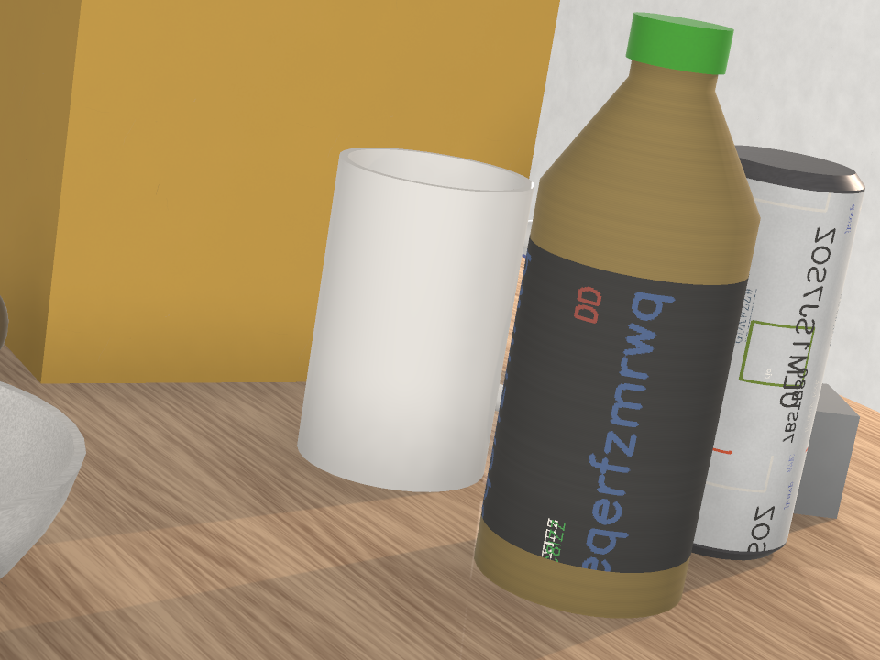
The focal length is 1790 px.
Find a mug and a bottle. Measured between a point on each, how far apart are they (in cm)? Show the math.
Mug: pixel (413, 318), depth ≈ 60.4 cm
Bottle: pixel (622, 340), depth ≈ 51.8 cm
Offset in the image plane ≈ 6.2 cm
Depth offset = 60.4 - 51.8 = 8.6 cm
Straight-line distance = √(offset in the image plane² + depth offset²) = √(6.2² + 8.6²) = 10.6 cm
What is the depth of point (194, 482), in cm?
59.6
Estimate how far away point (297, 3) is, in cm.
67.4
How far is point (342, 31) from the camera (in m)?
0.687
